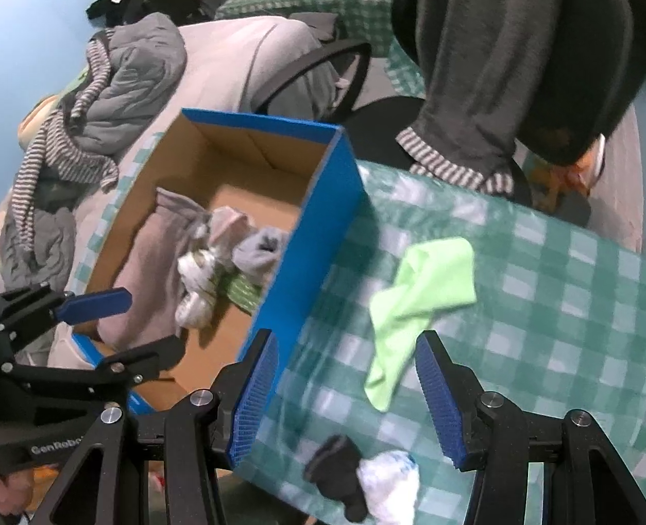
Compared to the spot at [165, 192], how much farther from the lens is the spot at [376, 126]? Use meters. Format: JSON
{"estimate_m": 0.321}
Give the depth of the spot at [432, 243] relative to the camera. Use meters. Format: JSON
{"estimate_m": 0.308}
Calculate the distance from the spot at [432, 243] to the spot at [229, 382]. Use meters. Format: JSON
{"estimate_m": 0.266}
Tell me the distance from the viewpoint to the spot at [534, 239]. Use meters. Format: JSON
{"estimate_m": 0.278}
